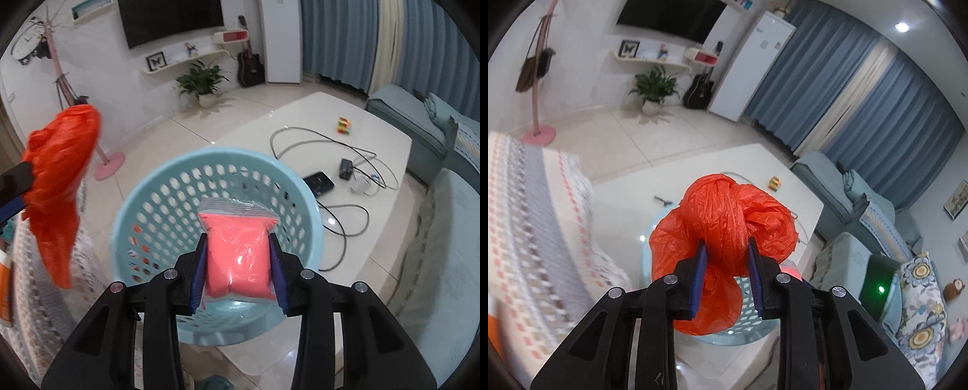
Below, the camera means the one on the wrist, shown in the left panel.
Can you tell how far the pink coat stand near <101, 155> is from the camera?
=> 1327 mm
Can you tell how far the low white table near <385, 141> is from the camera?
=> 656 mm
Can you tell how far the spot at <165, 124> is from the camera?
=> 1728 mm
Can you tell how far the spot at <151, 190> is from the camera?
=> 270 mm
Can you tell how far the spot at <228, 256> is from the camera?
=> 100 mm
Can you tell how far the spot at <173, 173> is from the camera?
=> 286 mm
